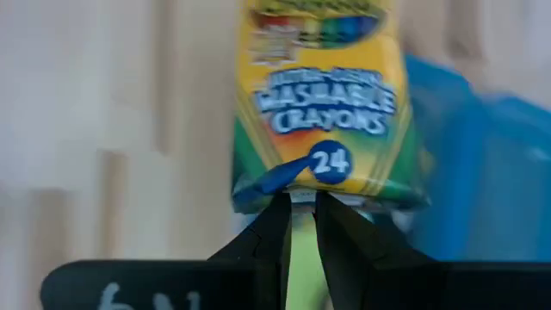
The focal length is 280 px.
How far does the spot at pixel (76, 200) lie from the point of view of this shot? 189 millimeters
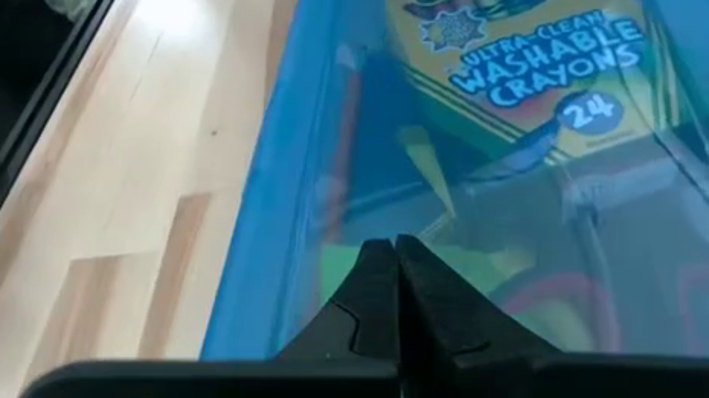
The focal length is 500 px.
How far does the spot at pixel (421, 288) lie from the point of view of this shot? 80 millimeters
